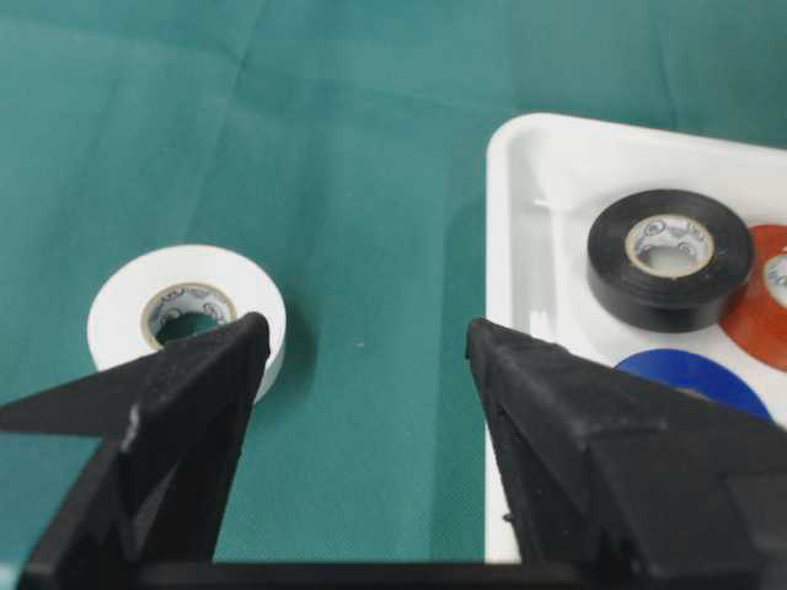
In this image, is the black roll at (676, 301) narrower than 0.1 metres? yep
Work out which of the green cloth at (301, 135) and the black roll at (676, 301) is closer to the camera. the black roll
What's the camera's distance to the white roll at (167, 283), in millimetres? 325 millimetres
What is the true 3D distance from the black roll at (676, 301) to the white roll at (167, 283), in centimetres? 21.2 centimetres
